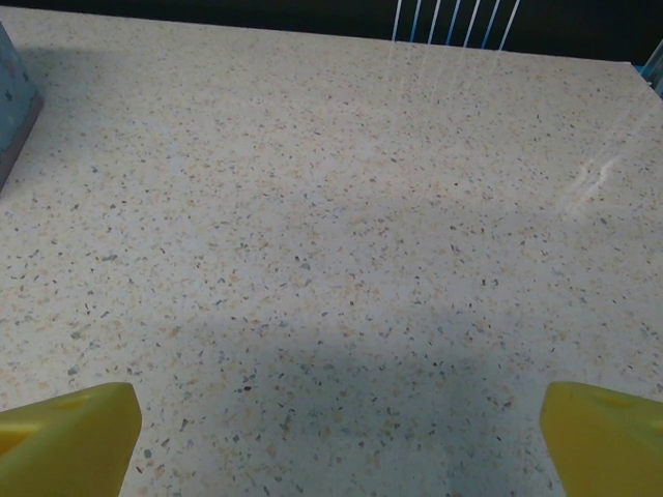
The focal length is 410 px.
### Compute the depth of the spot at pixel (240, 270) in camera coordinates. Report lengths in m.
0.209m

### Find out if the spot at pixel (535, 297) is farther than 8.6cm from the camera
yes

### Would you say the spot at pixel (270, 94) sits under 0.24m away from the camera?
no

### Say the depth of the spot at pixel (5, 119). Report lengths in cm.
24.6cm

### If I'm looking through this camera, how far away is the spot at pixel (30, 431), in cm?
7.1cm

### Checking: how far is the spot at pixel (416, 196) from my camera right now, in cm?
25.4cm

